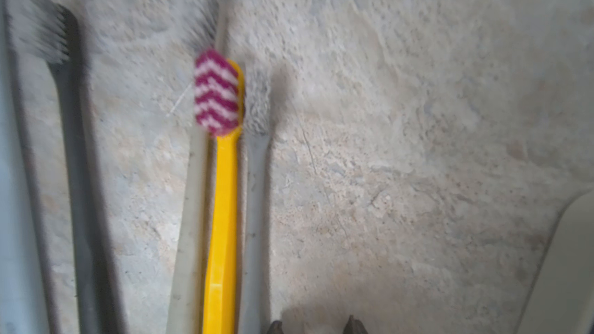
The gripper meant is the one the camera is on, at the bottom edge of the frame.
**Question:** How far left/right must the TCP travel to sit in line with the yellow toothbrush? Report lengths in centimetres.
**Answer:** 3.3 centimeters to the left

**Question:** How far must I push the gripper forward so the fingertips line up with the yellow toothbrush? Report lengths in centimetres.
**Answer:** 2.5 centimeters

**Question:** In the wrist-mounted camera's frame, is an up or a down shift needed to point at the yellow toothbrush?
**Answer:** Up

